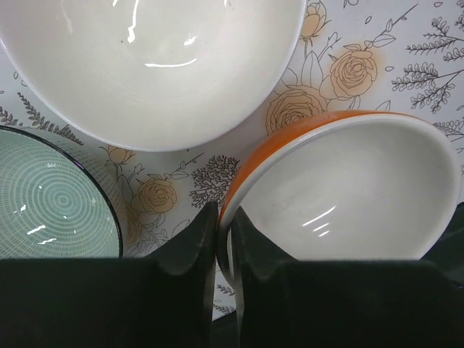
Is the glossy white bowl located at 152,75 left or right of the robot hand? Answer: left
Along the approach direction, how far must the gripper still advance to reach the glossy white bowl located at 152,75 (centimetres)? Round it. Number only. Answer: 5
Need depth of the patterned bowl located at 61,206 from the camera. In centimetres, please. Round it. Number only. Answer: 21
